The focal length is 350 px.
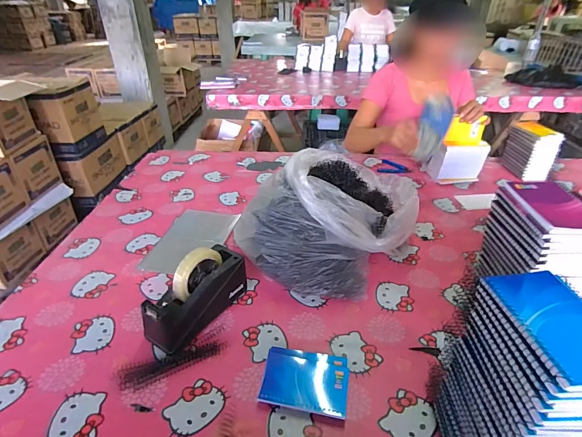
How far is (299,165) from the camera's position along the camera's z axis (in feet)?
2.36

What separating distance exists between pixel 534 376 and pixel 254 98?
220.6 centimetres

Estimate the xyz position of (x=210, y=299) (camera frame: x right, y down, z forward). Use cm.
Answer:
(-15.0, 15.1, 65.7)

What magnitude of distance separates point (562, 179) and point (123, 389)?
141.3 centimetres

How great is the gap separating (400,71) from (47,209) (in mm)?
2132

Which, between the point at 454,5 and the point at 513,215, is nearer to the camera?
the point at 513,215

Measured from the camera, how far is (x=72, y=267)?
82.6cm

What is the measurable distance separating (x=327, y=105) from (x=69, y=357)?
199.7 centimetres

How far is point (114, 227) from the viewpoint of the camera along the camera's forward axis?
0.96 m

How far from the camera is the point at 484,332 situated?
0.40 metres

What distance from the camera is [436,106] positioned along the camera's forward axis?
977 mm

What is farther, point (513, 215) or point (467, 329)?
point (513, 215)

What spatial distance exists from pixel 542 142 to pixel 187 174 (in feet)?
3.86

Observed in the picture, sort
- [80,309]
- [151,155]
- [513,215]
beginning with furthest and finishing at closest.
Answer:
[151,155] > [80,309] > [513,215]

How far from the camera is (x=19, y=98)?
6.309ft

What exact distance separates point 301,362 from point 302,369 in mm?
15

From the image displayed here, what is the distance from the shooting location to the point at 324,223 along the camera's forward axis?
0.67 m

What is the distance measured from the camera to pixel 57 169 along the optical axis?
90.37 inches

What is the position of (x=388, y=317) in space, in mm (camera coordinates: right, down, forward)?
(193, 195, 697)

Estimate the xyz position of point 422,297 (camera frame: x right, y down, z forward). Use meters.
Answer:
(0.273, 0.165, 0.733)

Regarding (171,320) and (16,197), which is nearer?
(171,320)

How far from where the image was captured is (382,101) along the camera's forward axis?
130.1 cm

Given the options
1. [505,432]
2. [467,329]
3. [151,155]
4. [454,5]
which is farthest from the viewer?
[151,155]
